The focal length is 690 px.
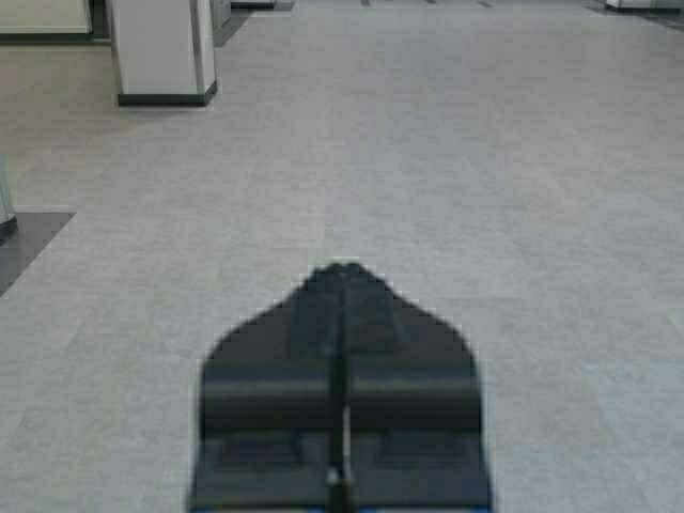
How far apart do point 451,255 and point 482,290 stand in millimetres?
260

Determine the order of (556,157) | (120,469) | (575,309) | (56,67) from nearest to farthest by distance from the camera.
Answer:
(120,469)
(575,309)
(556,157)
(56,67)

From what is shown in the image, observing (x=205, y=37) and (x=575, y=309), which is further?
(x=205, y=37)

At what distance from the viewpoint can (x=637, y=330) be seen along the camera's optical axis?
212.9cm

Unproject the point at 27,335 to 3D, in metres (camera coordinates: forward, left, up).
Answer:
(2.063, 1.025, -0.281)

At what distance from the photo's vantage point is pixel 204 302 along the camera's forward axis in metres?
2.241

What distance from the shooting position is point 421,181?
3.265m

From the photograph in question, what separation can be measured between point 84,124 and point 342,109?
152.7 centimetres

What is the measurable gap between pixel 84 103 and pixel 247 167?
1.696 metres

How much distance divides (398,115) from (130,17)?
5.630 feet

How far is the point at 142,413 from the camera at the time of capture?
5.751ft

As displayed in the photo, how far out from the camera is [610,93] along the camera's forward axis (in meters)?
4.927

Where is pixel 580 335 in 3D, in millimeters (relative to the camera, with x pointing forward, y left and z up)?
(2103, -635, -287)

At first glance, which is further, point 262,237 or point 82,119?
point 82,119

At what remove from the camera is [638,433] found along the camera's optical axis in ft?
5.618

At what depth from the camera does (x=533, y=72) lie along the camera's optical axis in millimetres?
5518

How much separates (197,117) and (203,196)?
1285mm

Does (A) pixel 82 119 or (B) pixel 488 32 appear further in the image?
(B) pixel 488 32

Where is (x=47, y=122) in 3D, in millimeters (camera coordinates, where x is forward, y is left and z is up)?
(4054, 1896, 696)

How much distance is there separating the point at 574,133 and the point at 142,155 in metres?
2.409

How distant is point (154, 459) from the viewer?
1.608 metres

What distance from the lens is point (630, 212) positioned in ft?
9.781

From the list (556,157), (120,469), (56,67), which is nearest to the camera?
(120,469)
